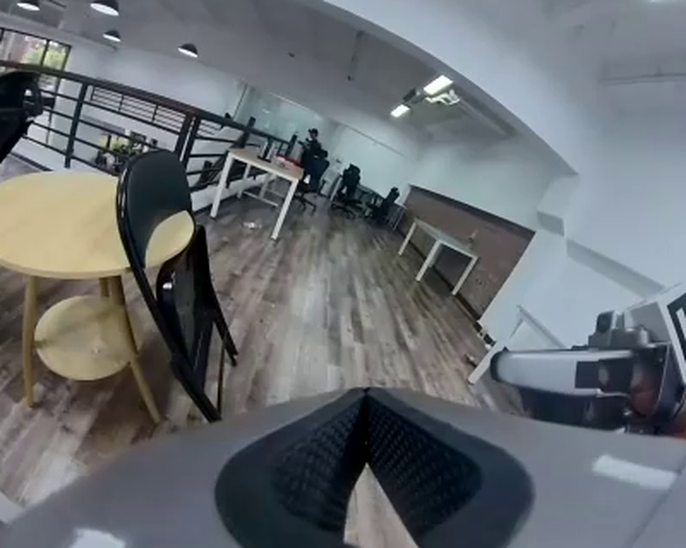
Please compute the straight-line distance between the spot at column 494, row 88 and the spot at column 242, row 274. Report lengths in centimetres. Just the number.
257
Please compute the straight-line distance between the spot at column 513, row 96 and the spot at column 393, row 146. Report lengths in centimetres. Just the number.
463
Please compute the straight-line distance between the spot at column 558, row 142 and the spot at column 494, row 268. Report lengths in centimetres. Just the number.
185
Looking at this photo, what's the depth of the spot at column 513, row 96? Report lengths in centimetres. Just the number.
167
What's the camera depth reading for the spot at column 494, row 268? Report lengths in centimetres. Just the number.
323
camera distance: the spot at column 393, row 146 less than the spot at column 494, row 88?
No.
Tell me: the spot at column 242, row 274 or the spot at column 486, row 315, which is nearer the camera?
spot at column 242, row 274
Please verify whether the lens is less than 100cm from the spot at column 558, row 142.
No.
